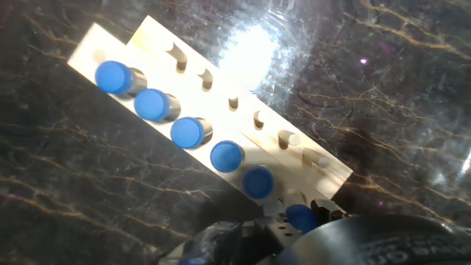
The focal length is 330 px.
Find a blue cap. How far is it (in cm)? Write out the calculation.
Location: (113, 73)
Edges: (95, 77), (132, 77)
Size in the image = 132 - 95 = 37 px
Actual size ≈ 2.2 cm
Distance from the camera = focal length · actual size / size in the image = 330 · 2.2 / 37 = 19.6 cm
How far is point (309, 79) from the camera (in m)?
0.32
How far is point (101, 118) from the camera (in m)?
0.32
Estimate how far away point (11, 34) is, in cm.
31.5
